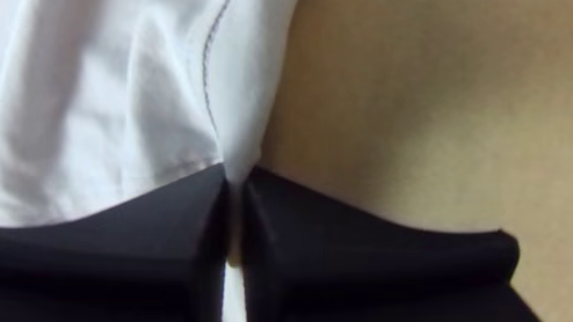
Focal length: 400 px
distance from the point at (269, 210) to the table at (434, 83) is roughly 9 cm
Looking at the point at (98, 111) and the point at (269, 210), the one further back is the point at (98, 111).
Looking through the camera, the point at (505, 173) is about 14 cm away.
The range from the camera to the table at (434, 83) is 13 cm.
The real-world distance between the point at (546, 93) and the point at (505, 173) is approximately 3 cm.
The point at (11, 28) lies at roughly 14 cm from the camera.
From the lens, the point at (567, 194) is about 14 cm away.
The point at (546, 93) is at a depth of 13 cm.
